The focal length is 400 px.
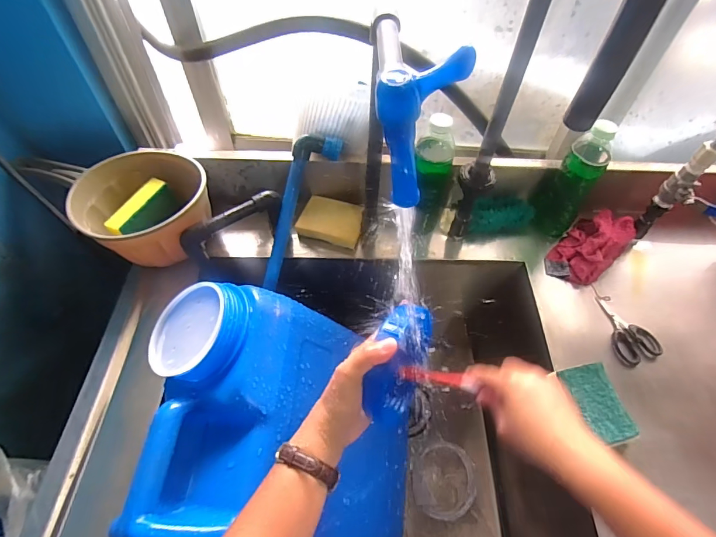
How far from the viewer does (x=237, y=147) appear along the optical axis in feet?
2.553

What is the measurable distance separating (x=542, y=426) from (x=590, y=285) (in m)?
0.339

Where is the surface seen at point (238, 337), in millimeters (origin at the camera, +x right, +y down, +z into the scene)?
(-130, 75, 458)

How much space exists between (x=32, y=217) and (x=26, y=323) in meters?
0.160

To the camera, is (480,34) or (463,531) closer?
(480,34)

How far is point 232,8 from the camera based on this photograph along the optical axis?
23.32 inches

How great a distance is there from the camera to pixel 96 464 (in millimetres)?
504

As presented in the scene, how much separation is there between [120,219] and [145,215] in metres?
0.031

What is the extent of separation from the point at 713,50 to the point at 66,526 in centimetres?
104.0

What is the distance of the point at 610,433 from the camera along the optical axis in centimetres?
47.6

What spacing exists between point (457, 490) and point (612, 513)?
51.2 centimetres

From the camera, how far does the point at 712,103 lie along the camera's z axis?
24.50 inches

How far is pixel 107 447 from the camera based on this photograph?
0.517m

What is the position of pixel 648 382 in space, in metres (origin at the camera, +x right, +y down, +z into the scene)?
(0.405, 0.157, 0.538)

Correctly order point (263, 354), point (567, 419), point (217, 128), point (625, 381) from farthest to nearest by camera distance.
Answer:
1. point (217, 128)
2. point (625, 381)
3. point (263, 354)
4. point (567, 419)

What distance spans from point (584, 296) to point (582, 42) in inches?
15.60

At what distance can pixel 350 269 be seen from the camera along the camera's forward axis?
0.693 metres

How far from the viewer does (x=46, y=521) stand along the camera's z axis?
18.21 inches

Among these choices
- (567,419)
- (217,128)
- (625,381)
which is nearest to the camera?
(567,419)

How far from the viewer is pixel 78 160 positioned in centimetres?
68.4

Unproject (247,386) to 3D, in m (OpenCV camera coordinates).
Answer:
(-0.117, 0.126, 0.452)

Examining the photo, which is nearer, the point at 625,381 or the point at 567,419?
the point at 567,419

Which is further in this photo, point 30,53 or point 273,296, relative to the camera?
point 30,53
